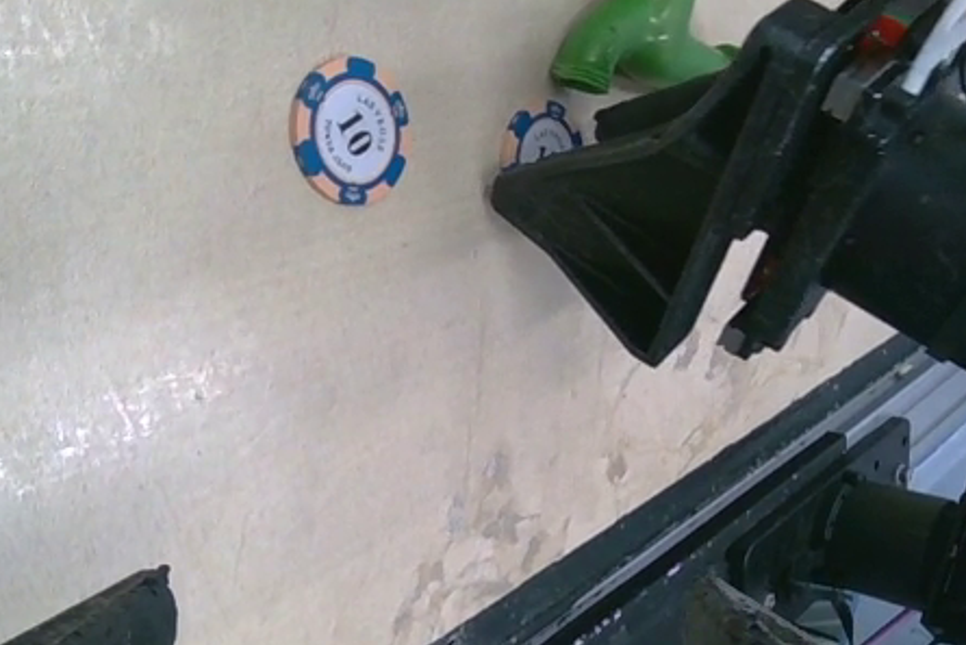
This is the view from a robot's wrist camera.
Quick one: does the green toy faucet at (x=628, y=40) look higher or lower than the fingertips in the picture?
higher
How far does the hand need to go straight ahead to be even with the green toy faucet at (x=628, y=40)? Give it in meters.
0.225 meters
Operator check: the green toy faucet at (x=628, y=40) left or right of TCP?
right
